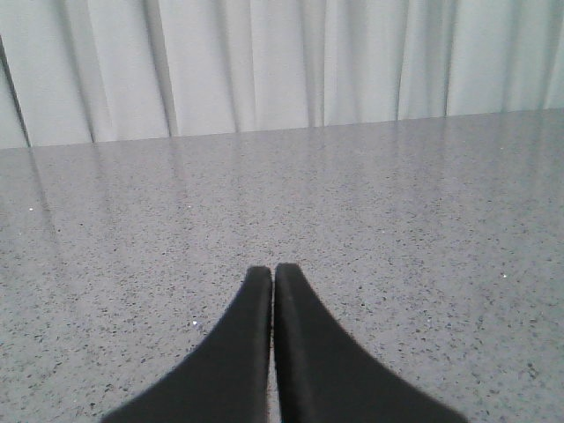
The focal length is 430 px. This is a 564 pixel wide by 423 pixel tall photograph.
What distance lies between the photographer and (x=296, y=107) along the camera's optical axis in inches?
29.49

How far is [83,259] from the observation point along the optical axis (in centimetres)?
38.6

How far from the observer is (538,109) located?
0.765 meters

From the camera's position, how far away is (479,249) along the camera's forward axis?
0.354 m

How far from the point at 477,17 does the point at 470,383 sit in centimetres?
65.1

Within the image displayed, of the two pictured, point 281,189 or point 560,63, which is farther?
point 560,63

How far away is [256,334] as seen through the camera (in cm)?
8.3

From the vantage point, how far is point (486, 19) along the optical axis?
709mm

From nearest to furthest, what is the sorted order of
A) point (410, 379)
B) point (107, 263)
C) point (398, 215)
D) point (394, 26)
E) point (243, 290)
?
point (243, 290) < point (410, 379) < point (107, 263) < point (398, 215) < point (394, 26)

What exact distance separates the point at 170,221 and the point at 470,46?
22.85 inches

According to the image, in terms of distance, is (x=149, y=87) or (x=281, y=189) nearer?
(x=281, y=189)

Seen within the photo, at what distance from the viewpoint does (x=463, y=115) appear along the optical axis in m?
0.761

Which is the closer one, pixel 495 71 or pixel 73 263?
pixel 73 263

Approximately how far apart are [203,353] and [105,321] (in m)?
0.256

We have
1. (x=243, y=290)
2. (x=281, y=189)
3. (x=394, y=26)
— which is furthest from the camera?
(x=394, y=26)

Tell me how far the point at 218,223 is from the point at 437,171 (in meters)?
0.273

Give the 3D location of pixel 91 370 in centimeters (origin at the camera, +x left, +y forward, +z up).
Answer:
(10.7, 26.2, -10.6)

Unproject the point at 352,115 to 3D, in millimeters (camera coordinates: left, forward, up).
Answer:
(-143, 760, 134)

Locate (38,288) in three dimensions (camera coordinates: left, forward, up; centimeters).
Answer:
(18.3, 34.8, -7.6)

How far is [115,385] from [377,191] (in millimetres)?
328

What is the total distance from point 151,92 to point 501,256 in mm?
580

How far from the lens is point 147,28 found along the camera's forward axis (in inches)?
27.32

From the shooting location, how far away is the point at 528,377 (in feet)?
0.767
